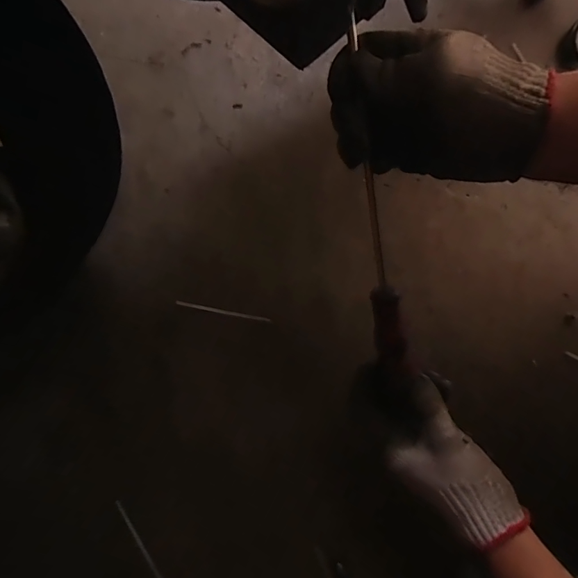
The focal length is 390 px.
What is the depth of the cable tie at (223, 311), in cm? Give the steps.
Edges: (175, 303), (271, 321)
Physical size ≈ 11.1 cm
Size in pixels = √((271 - 175)² + (321 - 303)²) = 98 px
Depth = focal length · physical size / size in pixels = 390 · 11.1 / 98 = 44.2 cm
